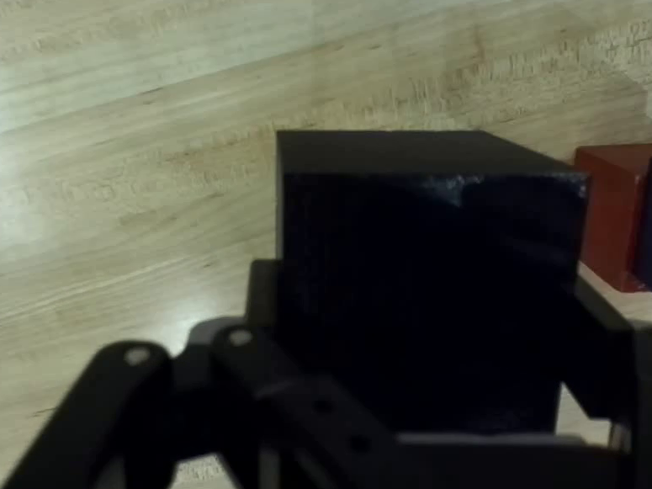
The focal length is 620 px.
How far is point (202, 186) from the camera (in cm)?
28.6
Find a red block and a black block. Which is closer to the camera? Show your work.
Red block: pixel (606, 213), depth ≈ 25.6 cm
Black block: pixel (432, 234), depth ≈ 13.5 cm
Compare the depths: 13.5 < 25.6
Closer: black block
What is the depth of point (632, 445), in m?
0.09
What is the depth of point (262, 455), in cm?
10.0
